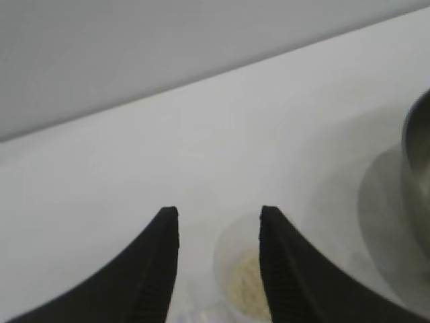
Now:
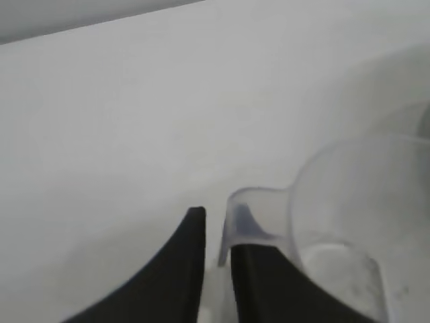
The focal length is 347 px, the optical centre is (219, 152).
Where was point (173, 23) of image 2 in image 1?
[201, 85]
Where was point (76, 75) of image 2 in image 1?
[137, 130]
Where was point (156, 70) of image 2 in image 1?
[189, 126]
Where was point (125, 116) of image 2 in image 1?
[169, 161]
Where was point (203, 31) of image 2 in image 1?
[223, 92]
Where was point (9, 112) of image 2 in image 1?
[96, 159]
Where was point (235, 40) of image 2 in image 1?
[245, 99]
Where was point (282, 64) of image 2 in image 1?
[277, 119]
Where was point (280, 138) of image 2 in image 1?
[271, 177]
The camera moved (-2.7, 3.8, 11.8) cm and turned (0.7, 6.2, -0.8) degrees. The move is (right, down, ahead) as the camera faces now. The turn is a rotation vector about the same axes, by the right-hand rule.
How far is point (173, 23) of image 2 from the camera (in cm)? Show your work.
Same point in image 1: (201, 85)
Lens distortion: small
Without the rotation = (201, 85) rotated by (-0.7, -6.2, 0.8) degrees = (164, 88)
Shift in y = 88 - 23 = 65 px
Pixels from centre = 88 - 152 = -64 px
Depth = (focal length × move down - pixels from centre × move ahead) / shift = (347 × 3.8 - (-64) × 11.8) / 65 = (1318.6 - (-755.2)) / 65 = 2073.8 / 65 = 31.9 cm
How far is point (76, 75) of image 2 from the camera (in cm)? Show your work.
Same point in image 1: (137, 130)
Lens distortion: small
Without the rotation = (137, 130) rotated by (-0.7, -6.2, 0.8) degrees = (97, 132)
Shift in y = 132 - 75 = 57 px
Pixels from centre = 132 - 152 = -20 px
Depth = (focal length × move down - pixels from centre × move ahead) / shift = (347 × 3.8 - (-20) × 11.8) / 57 = (1318.6 - (-236)) / 57 = 1554.6 / 57 = 27.3 cm
